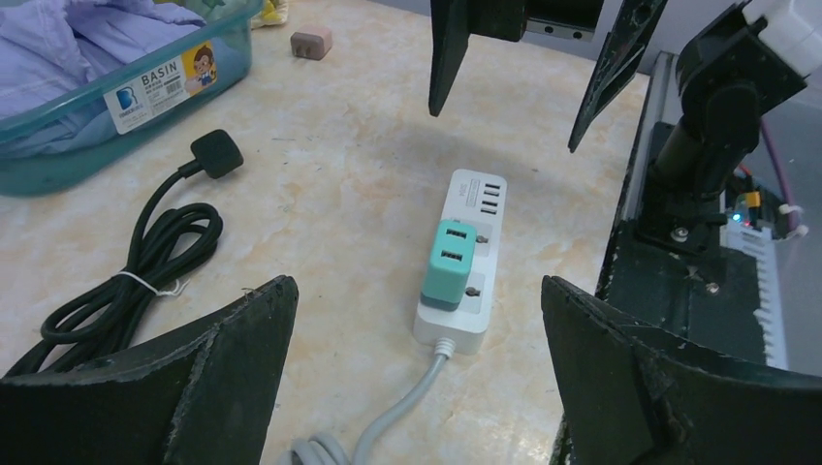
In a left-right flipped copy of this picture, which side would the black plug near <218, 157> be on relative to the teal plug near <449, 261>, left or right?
right
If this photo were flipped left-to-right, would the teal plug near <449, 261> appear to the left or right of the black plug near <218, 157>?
left
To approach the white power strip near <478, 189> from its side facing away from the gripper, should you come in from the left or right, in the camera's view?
right
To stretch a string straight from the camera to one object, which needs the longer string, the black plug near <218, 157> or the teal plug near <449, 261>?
the black plug
